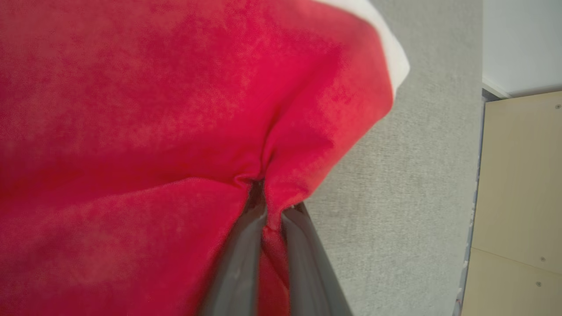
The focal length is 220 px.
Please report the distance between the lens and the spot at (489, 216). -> 620 mm from the camera.
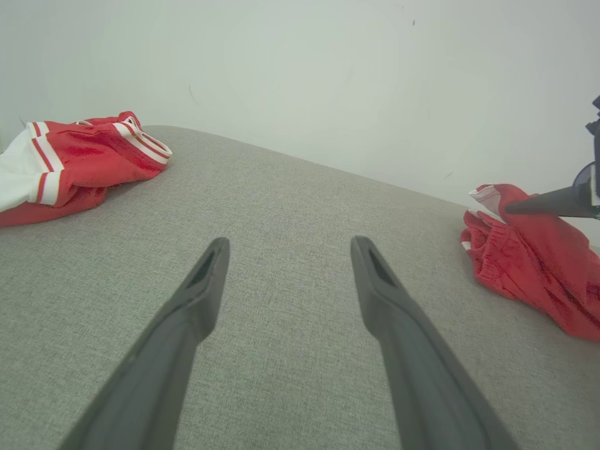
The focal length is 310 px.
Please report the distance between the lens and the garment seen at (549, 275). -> 293 mm from the camera.
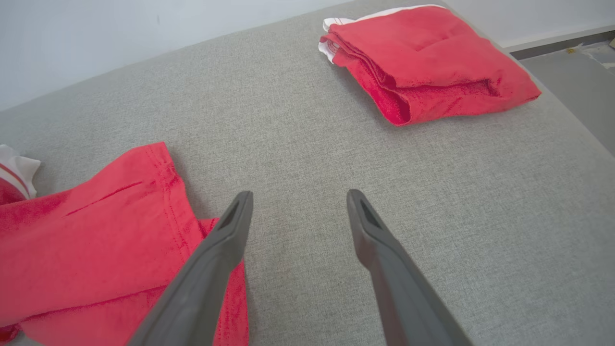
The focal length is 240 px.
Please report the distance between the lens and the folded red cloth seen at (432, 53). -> 198 mm from the camera.
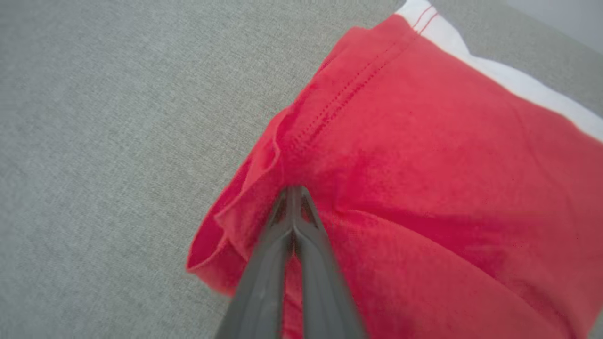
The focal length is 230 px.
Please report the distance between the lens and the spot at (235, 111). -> 137 mm from the camera.
